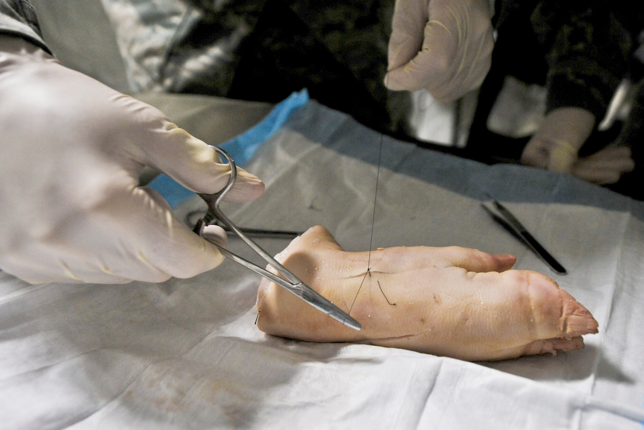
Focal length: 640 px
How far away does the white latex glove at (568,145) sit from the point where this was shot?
Approximately 60.9 centimetres.

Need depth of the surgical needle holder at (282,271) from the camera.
Looks like 37.1 centimetres.

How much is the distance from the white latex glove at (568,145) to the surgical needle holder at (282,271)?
Just about 36.3 centimetres.

